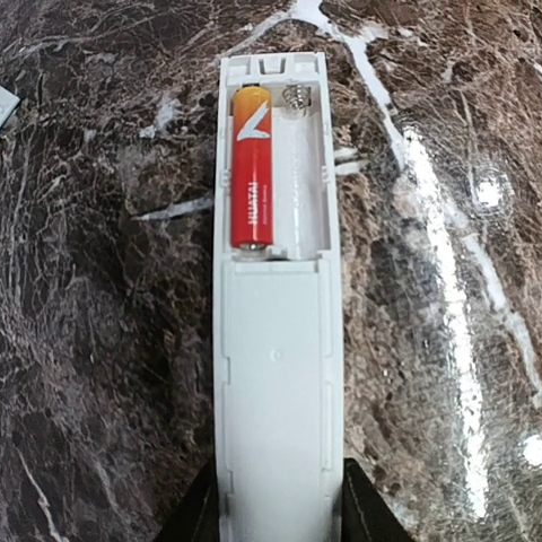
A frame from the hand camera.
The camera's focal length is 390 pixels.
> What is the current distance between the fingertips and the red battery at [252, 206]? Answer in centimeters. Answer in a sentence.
The gap between the jaw tips and the red battery at [252, 206] is about 6.9 cm.
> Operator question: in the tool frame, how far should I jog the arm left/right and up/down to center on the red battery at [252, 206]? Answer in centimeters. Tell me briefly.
Shift 0.7 cm to the left and 6.6 cm up.
